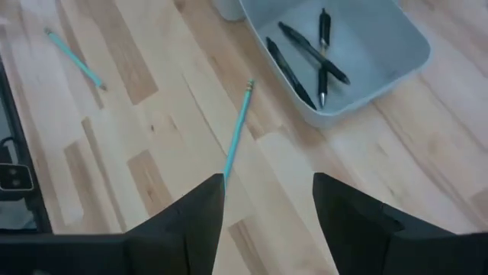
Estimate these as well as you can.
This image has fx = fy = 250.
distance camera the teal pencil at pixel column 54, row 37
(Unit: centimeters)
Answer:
43.2
